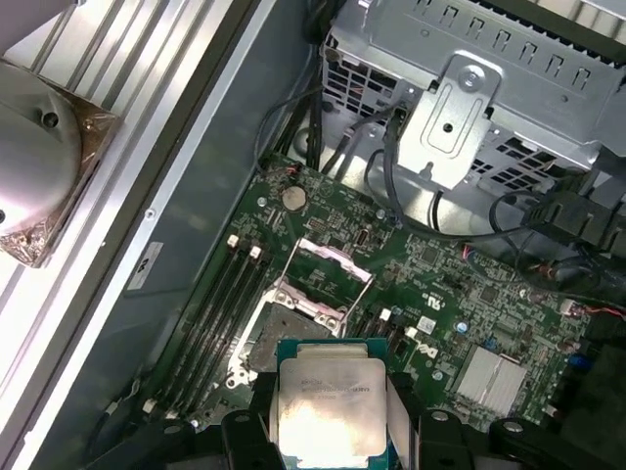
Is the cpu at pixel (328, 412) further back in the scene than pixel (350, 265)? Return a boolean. false
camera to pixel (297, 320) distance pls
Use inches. 13 inches
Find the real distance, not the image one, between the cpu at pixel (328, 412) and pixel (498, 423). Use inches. 3 inches
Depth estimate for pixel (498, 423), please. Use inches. 4 inches
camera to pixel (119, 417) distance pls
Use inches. 12 inches
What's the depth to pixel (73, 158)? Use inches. 13 inches
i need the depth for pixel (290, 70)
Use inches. 12 inches
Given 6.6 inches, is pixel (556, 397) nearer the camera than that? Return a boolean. false
